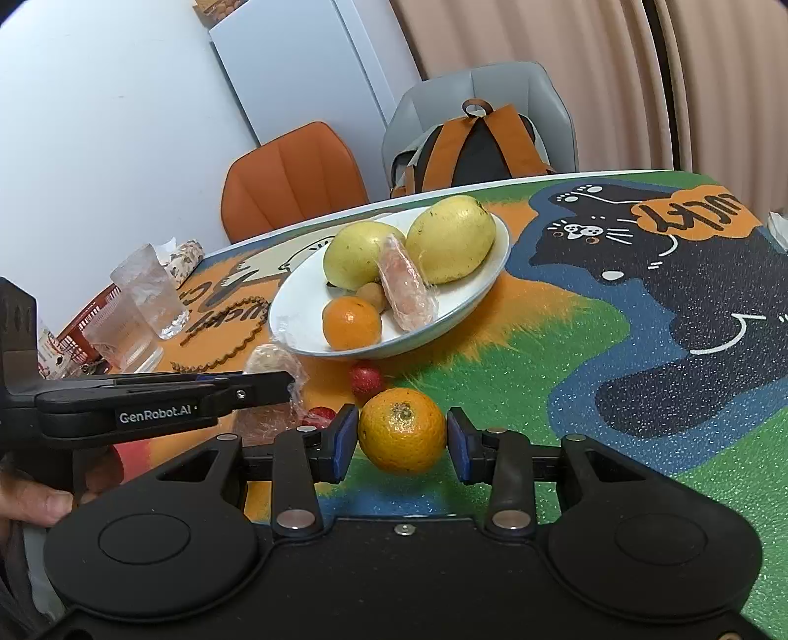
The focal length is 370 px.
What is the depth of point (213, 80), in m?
0.960
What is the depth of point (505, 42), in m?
1.073
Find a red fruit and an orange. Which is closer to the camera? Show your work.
Red fruit: pixel (368, 381), depth ≈ 22.3 cm
Orange: pixel (400, 425), depth ≈ 12.8 cm
Compare the depths: 12.8 < 22.3
Closer: orange
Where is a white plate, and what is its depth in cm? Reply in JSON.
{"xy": [296, 307], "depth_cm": 31.2}
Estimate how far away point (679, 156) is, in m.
1.082
